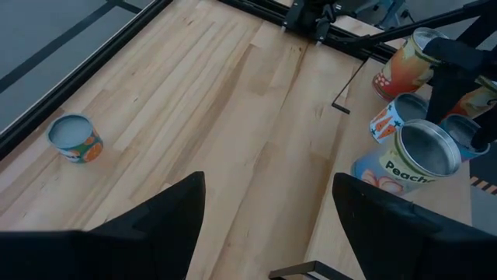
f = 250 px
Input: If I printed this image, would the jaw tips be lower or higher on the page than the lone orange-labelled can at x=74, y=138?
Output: lower
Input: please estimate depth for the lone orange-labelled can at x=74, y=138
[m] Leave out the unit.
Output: 0.398
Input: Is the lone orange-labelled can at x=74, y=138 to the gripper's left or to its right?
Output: left
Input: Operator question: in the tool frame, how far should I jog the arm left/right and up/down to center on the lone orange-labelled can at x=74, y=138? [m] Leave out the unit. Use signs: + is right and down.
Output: (-0.291, 0.074)
